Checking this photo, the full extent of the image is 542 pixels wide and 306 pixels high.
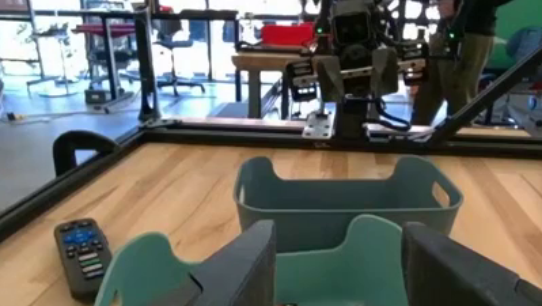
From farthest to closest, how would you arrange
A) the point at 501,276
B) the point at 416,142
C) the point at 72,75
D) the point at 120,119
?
the point at 72,75, the point at 120,119, the point at 416,142, the point at 501,276

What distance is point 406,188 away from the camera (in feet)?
1.582

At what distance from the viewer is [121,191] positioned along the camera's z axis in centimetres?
63.5

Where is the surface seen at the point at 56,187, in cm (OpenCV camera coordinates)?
(-28.0, 4.5, 59.5)

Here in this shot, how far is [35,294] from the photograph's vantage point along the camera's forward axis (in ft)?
1.344

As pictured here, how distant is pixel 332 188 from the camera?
0.492 metres

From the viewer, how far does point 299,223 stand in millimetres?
382

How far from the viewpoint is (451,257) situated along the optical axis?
79 mm

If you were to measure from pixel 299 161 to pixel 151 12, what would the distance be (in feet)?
9.251

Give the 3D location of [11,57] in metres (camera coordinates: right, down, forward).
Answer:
(-2.185, -0.801, 3.896)

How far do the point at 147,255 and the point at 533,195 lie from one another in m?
0.523

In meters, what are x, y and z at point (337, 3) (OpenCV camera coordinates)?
(0.084, -0.186, 0.551)

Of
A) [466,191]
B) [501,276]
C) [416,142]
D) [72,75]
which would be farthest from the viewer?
[72,75]

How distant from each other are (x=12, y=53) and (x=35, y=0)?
54.0 cm

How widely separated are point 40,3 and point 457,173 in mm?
3883

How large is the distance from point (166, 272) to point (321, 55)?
1.137 feet

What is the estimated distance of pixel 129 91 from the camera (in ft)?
11.934

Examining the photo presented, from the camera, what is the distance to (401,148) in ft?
2.509

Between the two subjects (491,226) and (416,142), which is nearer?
(491,226)

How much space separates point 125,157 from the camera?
0.754 meters

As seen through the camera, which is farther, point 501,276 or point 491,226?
point 491,226

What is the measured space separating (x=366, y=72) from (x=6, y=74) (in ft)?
13.945

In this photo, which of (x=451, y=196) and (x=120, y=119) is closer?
(x=451, y=196)
